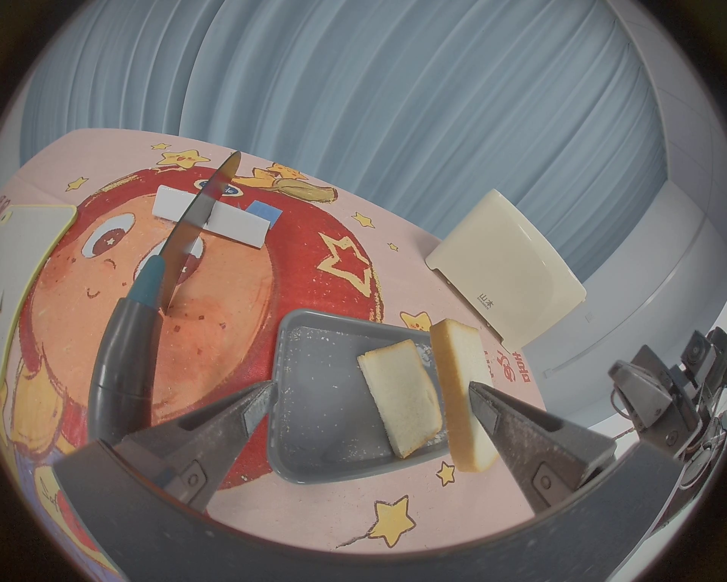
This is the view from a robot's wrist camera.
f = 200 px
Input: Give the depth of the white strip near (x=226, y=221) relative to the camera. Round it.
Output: 0.15 meters
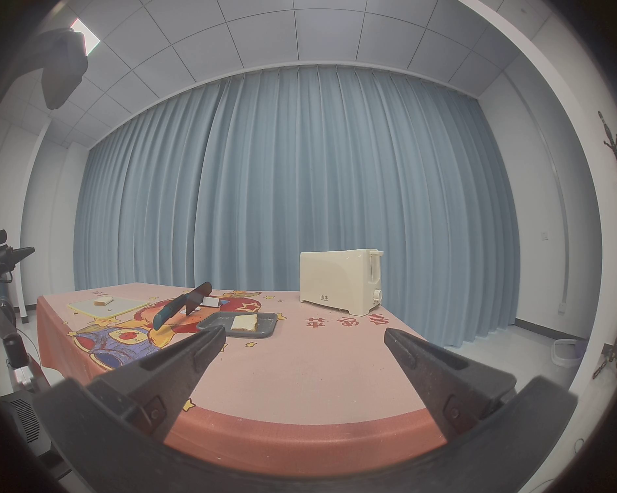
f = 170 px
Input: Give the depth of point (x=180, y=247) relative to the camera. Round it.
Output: 1.21 meters
